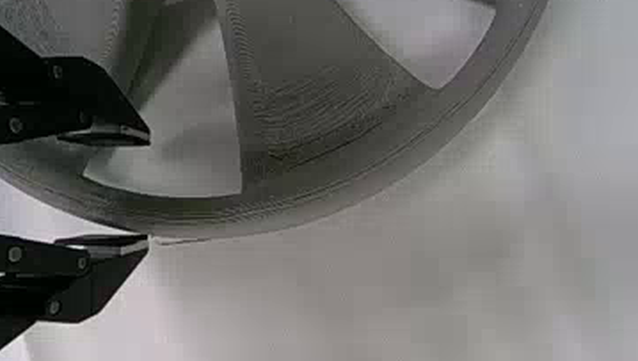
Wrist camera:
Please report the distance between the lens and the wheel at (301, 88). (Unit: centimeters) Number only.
16.4
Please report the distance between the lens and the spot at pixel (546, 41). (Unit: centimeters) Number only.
18.3
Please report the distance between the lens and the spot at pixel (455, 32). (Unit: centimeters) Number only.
18.3
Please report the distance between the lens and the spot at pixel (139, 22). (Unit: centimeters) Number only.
18.2
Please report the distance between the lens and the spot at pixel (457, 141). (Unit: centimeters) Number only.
18.0
